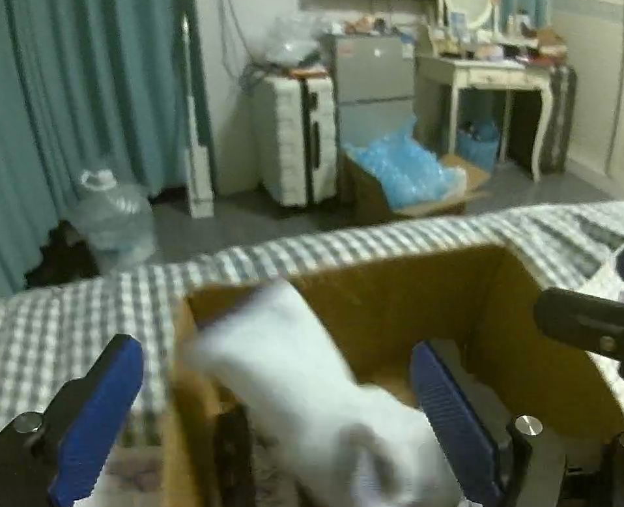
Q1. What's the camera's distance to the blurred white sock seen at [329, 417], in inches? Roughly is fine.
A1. 6 inches

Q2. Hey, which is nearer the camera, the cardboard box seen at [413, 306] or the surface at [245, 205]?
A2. The cardboard box seen at [413, 306]

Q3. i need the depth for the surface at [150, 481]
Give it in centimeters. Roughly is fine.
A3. 22 centimeters

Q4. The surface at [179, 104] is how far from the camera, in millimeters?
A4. 1800 millimeters

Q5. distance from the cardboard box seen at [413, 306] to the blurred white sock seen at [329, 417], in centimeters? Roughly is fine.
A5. 14 centimeters

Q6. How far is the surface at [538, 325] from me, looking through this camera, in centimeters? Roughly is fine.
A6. 14 centimeters

